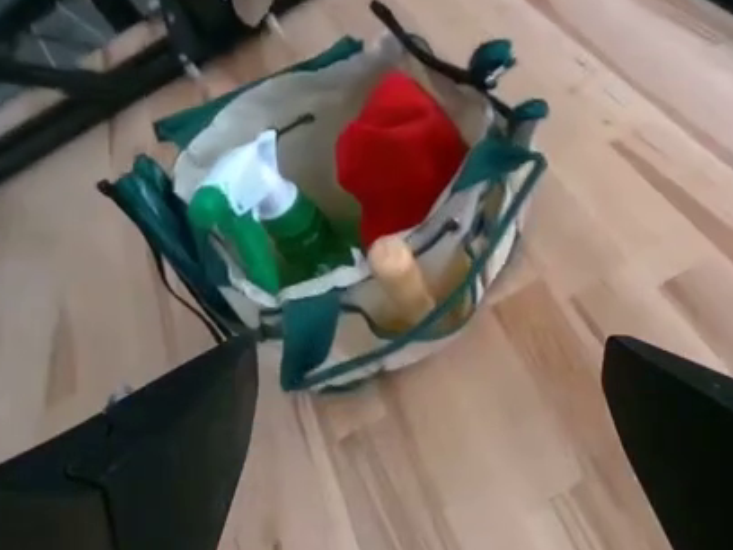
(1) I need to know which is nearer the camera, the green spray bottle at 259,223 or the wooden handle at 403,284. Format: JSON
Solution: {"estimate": "wooden handle"}
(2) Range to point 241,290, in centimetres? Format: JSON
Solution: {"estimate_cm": 28.7}
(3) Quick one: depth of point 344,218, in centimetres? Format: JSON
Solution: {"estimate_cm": 37.4}
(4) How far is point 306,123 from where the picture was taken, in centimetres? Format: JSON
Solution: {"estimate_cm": 36.8}
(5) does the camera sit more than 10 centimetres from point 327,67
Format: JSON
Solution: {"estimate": true}
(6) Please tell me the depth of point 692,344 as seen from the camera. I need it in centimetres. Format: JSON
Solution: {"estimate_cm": 31.3}
